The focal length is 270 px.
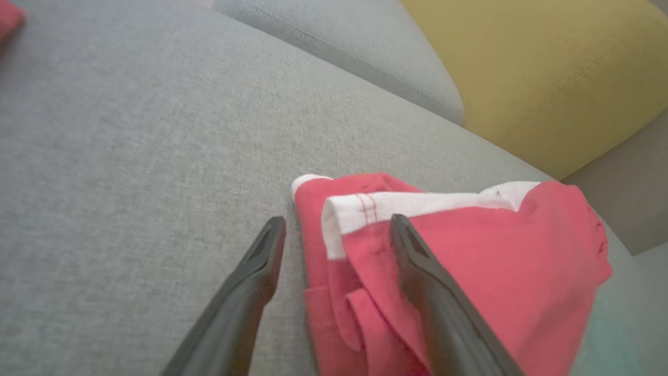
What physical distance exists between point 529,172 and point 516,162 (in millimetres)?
26

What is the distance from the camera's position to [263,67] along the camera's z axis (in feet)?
0.752

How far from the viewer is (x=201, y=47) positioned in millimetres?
209

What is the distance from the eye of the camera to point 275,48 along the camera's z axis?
0.273 meters

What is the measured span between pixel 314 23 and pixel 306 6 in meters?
0.037

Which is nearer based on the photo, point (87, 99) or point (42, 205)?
point (42, 205)

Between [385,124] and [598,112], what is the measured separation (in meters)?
0.565

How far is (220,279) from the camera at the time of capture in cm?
11.1

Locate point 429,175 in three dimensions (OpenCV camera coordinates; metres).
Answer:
(0.085, -0.011, 0.235)

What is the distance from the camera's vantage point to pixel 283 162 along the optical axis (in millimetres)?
166

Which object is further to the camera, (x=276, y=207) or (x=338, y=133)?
(x=338, y=133)

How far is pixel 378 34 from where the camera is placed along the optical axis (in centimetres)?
54.3

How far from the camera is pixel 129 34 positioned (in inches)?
7.11

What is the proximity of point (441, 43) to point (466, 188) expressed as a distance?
30.59 inches

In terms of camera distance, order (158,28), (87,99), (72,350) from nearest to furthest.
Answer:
(72,350), (87,99), (158,28)

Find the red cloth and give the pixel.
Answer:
(478, 276)

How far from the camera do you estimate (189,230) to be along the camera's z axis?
0.117 meters

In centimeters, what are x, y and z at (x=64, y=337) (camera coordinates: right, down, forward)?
(-8.8, 4.9, 8.0)
